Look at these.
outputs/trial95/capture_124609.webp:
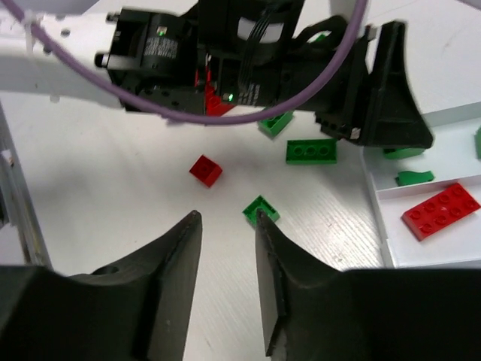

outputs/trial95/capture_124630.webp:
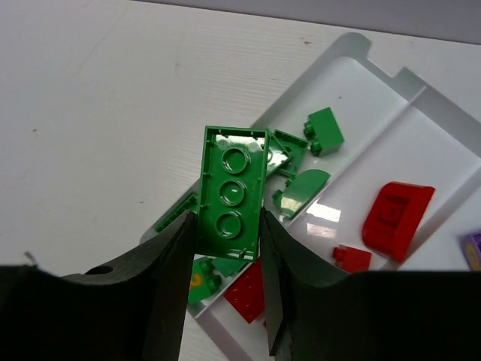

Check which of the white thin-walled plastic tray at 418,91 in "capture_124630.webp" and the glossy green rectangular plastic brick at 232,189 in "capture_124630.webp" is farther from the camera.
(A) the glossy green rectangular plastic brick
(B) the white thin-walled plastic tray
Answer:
(B)
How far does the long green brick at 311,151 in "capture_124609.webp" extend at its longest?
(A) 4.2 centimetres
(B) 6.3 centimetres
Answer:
(B)
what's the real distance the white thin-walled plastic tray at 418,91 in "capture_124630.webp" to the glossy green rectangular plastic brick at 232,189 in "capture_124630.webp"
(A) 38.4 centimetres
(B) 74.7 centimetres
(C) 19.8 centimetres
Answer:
(C)
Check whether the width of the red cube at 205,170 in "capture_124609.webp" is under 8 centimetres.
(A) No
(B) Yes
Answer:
(B)
